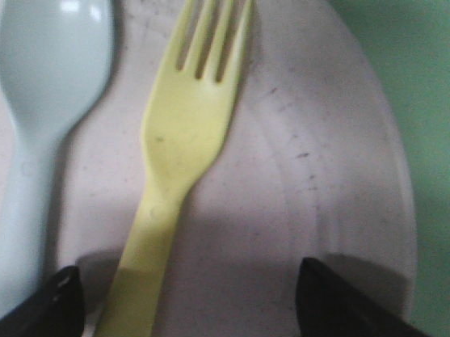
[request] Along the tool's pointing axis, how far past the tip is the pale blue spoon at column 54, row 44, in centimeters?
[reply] 2.4cm
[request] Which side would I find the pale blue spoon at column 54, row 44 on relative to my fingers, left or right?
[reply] left
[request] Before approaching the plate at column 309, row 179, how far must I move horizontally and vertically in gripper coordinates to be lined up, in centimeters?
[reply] right: 3.2cm; up: 3.1cm
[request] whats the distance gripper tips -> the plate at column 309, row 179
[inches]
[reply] 1.8in
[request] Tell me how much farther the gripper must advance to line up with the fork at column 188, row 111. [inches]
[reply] 0.7in
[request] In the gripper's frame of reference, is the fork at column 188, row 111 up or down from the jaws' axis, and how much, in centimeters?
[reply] up: 5.0cm
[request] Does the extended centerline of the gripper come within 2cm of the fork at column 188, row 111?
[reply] no
